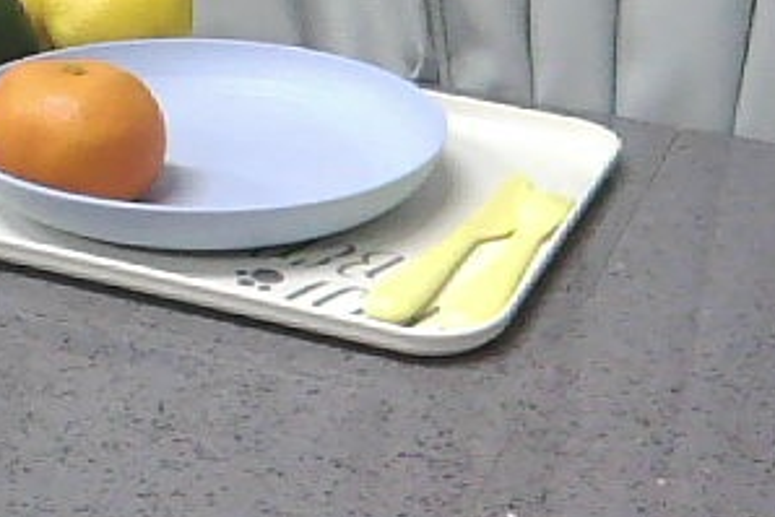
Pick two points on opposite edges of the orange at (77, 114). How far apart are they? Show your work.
Real span ≈ 5.6 cm
Edge pixels: (63, 187), (89, 59)
Span in pixels = √((89 − 63)² + (187 − 59)²) = 131 px
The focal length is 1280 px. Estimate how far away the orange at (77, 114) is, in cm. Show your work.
Depth = focal length × real span / span in pixels = 1280 × 5.6 / 131 = 54.7 cm
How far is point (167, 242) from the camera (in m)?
0.513
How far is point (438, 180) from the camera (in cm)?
63.3
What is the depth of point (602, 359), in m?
0.502
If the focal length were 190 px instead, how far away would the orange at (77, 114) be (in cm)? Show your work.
Depth = focal length × real span / span in pixels = 190 × 5.6 / 131 = 8.1 cm
